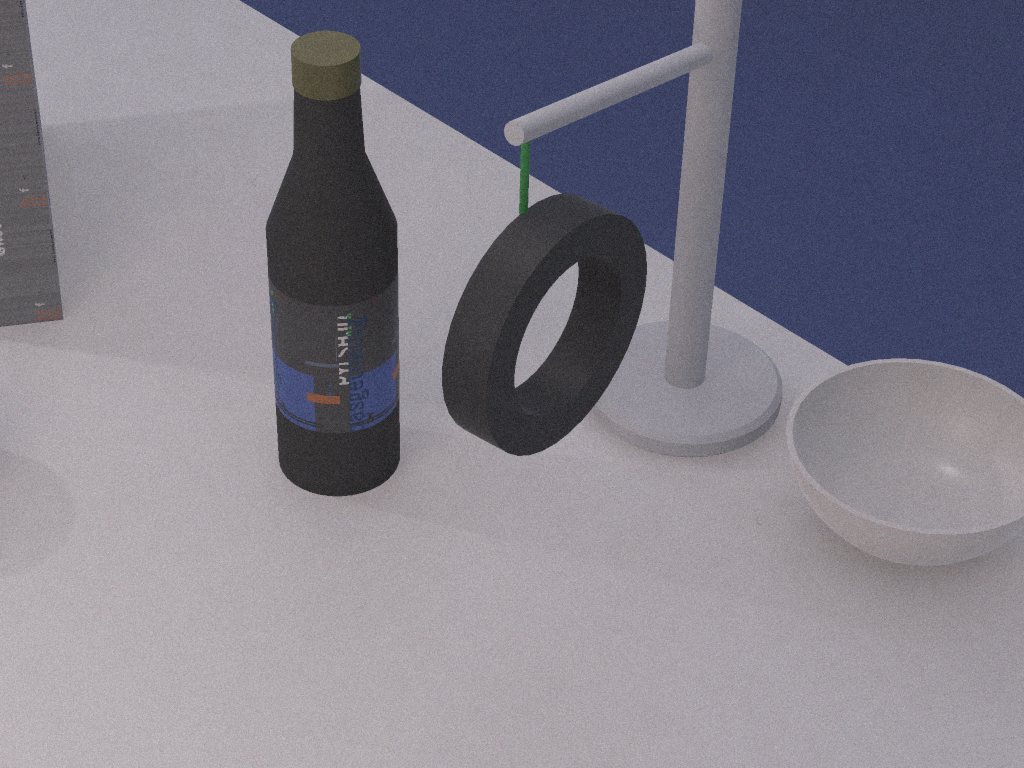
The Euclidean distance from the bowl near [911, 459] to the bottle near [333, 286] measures 30.5 centimetres.
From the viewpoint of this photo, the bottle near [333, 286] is 99.5 centimetres away.
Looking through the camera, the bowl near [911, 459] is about 109.3 centimetres away.
